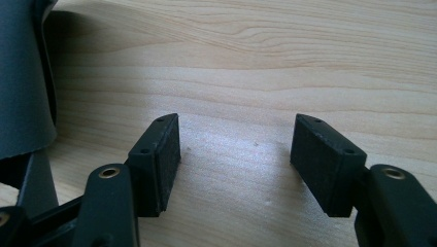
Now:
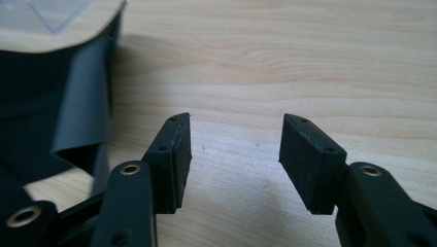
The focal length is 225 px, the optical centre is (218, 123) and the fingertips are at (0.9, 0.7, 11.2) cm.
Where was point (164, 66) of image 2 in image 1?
[138, 42]
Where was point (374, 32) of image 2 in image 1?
[385, 13]
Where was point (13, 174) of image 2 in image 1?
out of view
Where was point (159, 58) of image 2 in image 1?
[132, 32]
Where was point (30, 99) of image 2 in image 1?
out of view
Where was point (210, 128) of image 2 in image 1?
[197, 123]
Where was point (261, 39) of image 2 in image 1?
[257, 15]
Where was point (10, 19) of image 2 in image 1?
out of view
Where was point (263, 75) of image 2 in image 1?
[260, 59]
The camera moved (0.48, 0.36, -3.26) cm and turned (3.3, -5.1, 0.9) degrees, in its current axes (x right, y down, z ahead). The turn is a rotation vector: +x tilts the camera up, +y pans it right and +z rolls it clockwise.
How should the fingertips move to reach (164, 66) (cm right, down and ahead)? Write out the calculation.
In image 1: (138, 42)
Lens distortion: small
Without the rotation = (138, 42) rotated by (-3.3, 5.1, -0.9) degrees = (160, 59)
Parallax in y = 59 - 66 = -7 px, too small to triangulate
Depth ≈ 19.2 cm
Right of the camera = (x - centre x) * depth / focal length = (164 - 218) * 19.2 / 225 = -4.6 cm
Down from the camera = (y - centre y) * depth / focal length = (66 - 123) * 19.2 / 225 = -4.9 cm
Offset = (right, down, depth) - fingertips = (-4.6, -4.9, 19.2) - (0.9, 0.7, 11.2) = (-5.5, -5.6, 8.0) cm
Would closing now pinch that exact spot? no
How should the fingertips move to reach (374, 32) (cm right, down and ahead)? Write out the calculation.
In image 1: (385, 13)
Lens distortion: small
Without the rotation = (385, 13) rotated by (-3.3, 5.1, -0.9) degrees = (411, 18)
Parallax in x = 411 - 374 = 37 px
Pixels from centre = 411 - 218 = 193 px
Depth = (focal length * move right - pixels from centre * move ahead) / parallax = (225 * 0.48 - 193 * (-3.26)) / 37 = (108 - (-629.18)) / 37 = 737.18 / 37 = 19.9 cm
Right of the camera ≈ 14.0 cm
Down from the camera ≈ -8.2 cm
Offset = (right, down, depth) - fingertips = (14.0, -8.2, 19.9) - (0.9, 0.7, 11.2) = (13.1, -8.9, 8.7) cm
Would closing now pinch that exact spot? no
